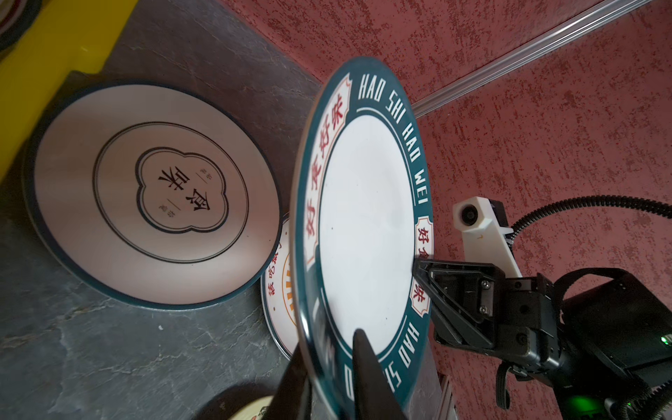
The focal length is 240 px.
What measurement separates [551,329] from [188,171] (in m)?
0.32

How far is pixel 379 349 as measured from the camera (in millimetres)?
145

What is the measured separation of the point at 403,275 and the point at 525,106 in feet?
2.19

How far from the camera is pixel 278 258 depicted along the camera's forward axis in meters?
0.27

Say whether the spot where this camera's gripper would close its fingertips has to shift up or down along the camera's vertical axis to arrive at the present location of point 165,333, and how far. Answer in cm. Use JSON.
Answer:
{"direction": "down", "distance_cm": 3.6}

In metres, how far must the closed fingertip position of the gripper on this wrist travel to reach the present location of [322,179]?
0.06

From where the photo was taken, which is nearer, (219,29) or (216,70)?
(216,70)

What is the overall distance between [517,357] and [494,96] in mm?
682

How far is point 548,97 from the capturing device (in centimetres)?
58.0

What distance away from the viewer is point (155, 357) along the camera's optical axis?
0.547 feet

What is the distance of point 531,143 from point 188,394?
0.79 m

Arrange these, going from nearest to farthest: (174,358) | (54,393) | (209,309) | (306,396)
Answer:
(306,396) < (54,393) < (174,358) < (209,309)

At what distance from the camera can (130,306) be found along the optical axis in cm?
16.3

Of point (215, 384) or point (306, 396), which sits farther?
point (215, 384)

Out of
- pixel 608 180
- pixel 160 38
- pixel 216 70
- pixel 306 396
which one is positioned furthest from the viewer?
pixel 608 180

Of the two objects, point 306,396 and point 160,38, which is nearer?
point 306,396

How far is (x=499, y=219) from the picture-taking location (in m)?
0.24

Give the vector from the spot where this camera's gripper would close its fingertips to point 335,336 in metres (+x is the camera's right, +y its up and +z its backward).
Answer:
(0.002, -0.001, -0.008)

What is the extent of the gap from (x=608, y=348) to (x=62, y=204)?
404mm

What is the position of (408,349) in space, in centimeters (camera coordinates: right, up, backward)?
(5.5, -9.6, -17.1)

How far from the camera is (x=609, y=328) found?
0.19 meters

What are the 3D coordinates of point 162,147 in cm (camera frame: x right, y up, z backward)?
(-14.6, 4.8, -20.1)

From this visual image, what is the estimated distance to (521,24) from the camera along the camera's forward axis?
51.8 cm

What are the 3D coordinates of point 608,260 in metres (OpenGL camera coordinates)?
(0.602, -0.106, -0.516)

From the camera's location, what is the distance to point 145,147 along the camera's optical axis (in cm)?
19.0

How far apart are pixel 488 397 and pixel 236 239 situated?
0.77m

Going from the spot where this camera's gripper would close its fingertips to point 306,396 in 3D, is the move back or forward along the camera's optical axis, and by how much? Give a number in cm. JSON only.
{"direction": "back", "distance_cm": 2.7}
